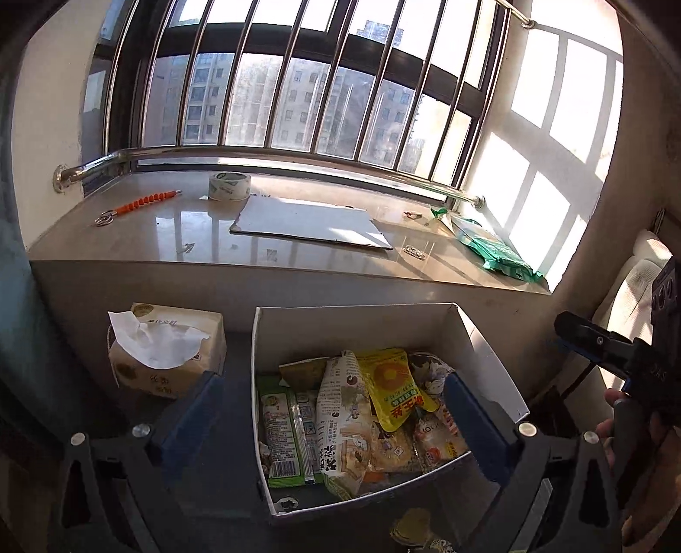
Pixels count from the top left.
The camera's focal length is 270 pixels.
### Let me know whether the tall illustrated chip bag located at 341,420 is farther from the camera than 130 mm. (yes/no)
Yes

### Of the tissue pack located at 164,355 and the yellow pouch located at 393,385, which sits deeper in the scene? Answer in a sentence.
Of the tissue pack located at 164,355 and the yellow pouch located at 393,385, the more remote from the camera is the yellow pouch.

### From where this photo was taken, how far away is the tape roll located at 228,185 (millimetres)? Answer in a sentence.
The estimated depth of the tape roll located at 228,185 from the camera is 506 mm.

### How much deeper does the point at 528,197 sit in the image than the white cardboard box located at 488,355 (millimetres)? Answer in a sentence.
Depth-wise, the point at 528,197 exceeds the white cardboard box located at 488,355 by 348 mm.

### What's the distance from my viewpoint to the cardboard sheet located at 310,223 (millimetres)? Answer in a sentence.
The camera sees the cardboard sheet located at 310,223 at a depth of 485 mm.

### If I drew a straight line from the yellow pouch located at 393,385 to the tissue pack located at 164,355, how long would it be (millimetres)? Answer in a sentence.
From the yellow pouch located at 393,385 to the tissue pack located at 164,355 it is 277 mm.

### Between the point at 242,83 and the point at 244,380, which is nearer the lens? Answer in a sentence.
Comparing the point at 244,380 and the point at 242,83, the smaller distance from the camera belongs to the point at 244,380.

